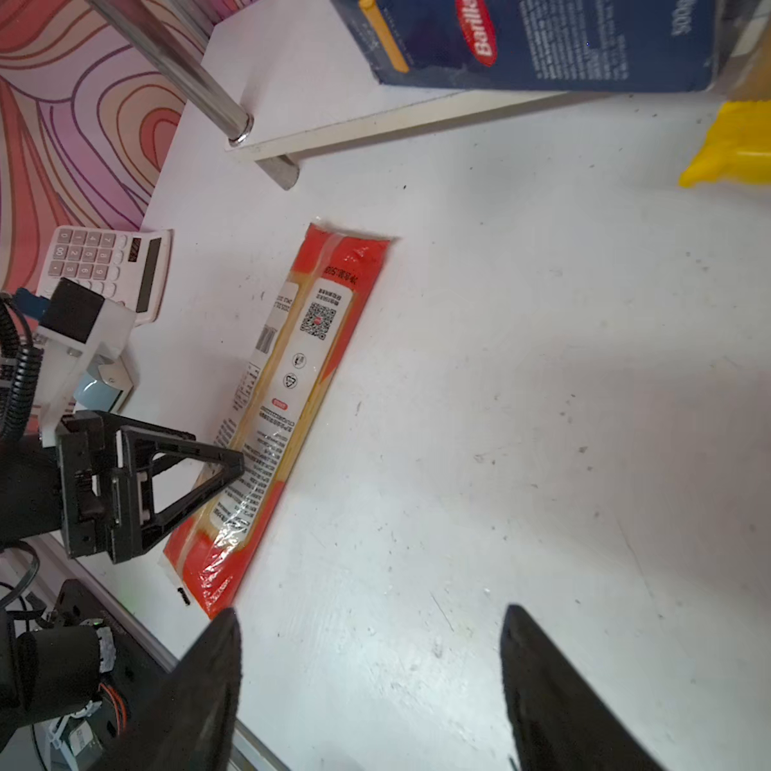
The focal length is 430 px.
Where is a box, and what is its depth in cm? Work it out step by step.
Pixel: (436, 44)
Endpoints: (359, 45), (717, 45)
Apparent size = 717 - 359 = 358 px
Real size: about 18.6 cm
Distance = focal length * real size / apparent size = 430 * 18.6 / 358 = 22.3 cm
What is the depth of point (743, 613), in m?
0.18
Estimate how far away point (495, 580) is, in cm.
23.2
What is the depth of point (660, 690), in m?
0.18
